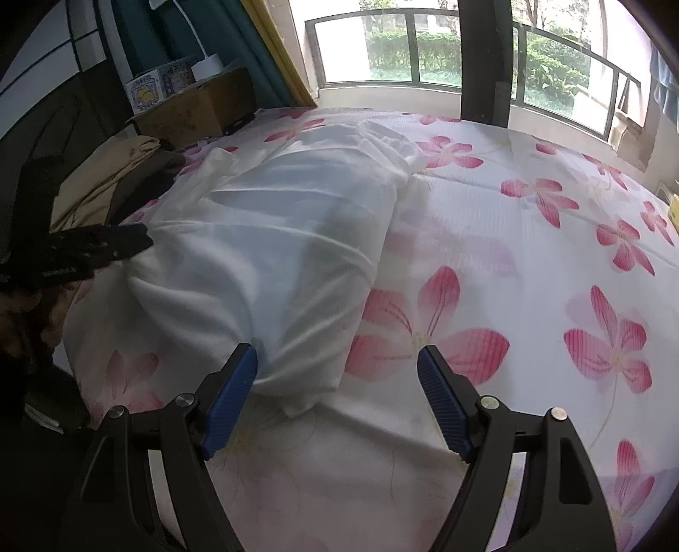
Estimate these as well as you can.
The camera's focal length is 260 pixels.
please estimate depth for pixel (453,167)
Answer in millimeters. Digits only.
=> 251
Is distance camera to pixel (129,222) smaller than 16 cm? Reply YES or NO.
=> NO
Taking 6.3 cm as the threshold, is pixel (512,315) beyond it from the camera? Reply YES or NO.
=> YES
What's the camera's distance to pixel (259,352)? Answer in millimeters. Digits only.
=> 115
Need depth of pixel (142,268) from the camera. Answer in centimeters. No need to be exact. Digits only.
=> 16
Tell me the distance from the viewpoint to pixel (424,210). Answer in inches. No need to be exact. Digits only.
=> 8
